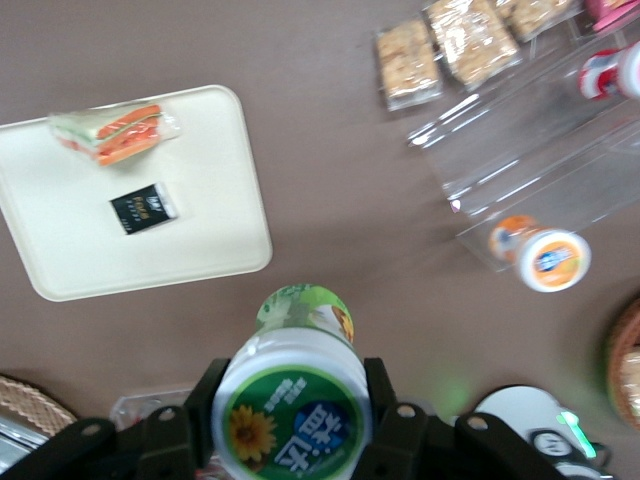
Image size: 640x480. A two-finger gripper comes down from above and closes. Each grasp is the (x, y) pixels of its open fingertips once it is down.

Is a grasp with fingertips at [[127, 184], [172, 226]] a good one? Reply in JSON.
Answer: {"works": true}

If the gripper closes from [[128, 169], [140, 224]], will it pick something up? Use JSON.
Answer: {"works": false, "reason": "finger_hits_object"}

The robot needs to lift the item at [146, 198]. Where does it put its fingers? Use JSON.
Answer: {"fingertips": [[136, 182], [159, 230]]}

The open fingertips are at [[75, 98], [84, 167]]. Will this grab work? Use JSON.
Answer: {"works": true}

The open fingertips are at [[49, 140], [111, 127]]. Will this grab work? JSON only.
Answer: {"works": false, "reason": "finger_hits_object"}

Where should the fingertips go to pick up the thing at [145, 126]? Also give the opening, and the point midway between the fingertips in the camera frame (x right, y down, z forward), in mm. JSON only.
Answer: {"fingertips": [[102, 107], [119, 173]], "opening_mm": 85, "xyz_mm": [-279, -130, 501]}

